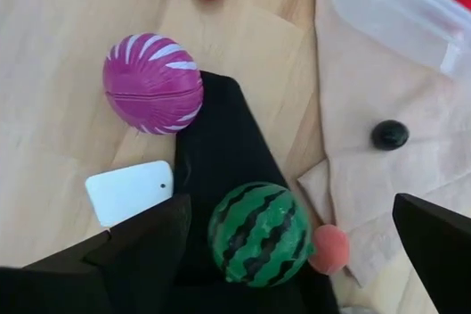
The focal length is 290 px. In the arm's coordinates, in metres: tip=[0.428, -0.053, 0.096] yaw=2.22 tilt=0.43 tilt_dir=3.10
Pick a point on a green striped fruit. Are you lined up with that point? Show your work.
Green striped fruit: pixel (258, 234)
Going straight down, the gripper lands at: (256, 183)
Offset right in the picture ≈ -0.002 m
Offset up in the picture ≈ -0.025 m
Picture right, in the arm's axes = (cos(yaw), sin(yaw)) = (cos(2.22), sin(2.22)) = (-0.605, 0.797)
Picture up, in the arm's axes = (-sin(yaw), cos(yaw)) = (-0.797, -0.605)
Move = offset right × picture right + offset up × picture up = -0.002 × (-0.605, 0.797) + (-0.025) × (-0.797, -0.605) = (0.021, 0.014) m
Target = tip + move = (0.428, -0.053) + (0.021, 0.014) = (0.449, -0.039) m
Length of the move = √(0.021² + 0.014²) = 0.025 m
Lined up (within 0.02 m)? 0.025 ≥ 0.02, so no
